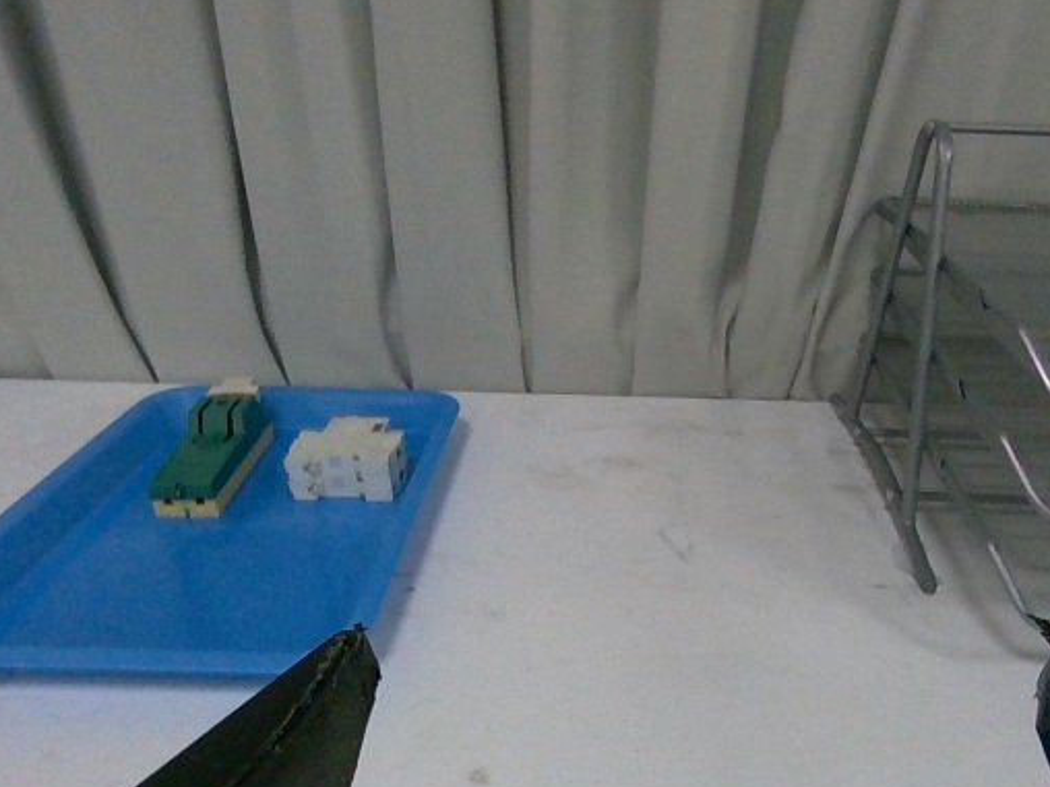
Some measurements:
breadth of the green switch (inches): 2
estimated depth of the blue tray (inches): 20
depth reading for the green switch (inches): 23
